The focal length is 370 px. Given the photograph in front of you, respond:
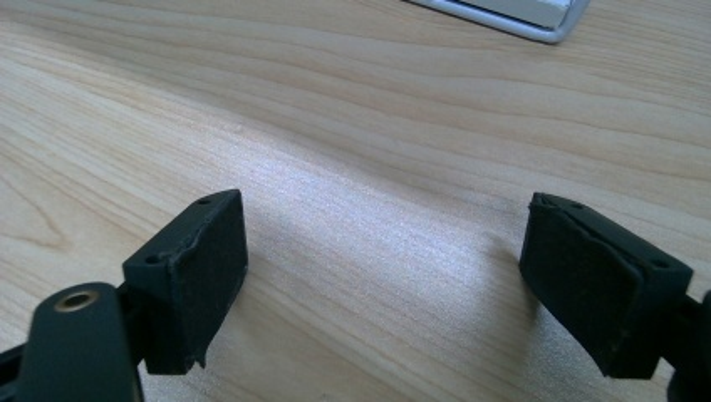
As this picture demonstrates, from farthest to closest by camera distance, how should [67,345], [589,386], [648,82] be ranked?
[648,82]
[589,386]
[67,345]

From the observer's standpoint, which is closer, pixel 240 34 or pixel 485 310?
pixel 485 310

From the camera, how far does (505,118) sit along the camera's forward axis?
5.07 inches

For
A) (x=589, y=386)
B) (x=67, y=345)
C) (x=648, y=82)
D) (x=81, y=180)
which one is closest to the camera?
(x=67, y=345)

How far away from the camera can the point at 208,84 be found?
135mm

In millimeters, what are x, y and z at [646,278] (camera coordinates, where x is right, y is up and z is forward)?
(48, -13, 60)

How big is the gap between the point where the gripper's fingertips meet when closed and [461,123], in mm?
47

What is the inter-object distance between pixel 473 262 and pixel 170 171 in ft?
0.323

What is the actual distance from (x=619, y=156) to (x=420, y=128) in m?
0.067

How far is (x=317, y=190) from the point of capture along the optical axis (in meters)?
0.115

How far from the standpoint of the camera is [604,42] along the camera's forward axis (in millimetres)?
147

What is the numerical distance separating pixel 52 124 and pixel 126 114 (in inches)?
0.98

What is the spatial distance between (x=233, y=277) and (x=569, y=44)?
0.153 metres

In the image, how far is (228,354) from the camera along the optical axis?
0.304 feet

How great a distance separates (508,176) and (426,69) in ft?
0.173

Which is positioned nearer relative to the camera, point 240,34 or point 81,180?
point 81,180

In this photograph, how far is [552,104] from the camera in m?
0.132

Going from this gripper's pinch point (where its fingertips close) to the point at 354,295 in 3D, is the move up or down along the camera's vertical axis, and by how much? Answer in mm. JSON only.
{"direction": "down", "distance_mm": 19}

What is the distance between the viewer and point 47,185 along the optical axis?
11.5 centimetres

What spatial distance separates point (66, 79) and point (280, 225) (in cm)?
10.4

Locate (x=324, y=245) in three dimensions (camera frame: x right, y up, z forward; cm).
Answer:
(-0.9, -1.3, 10.6)

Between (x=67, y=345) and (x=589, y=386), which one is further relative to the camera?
(x=589, y=386)

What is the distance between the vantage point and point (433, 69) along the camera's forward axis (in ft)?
0.457

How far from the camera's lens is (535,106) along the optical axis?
131 mm

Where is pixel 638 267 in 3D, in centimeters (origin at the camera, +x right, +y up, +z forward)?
(4.8, -1.1, 6.1)

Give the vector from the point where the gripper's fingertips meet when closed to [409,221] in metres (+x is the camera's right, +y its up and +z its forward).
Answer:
(0.008, 0.000, -0.002)

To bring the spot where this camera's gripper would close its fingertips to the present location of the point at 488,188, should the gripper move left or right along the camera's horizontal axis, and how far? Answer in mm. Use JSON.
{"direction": "right", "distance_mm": 34}
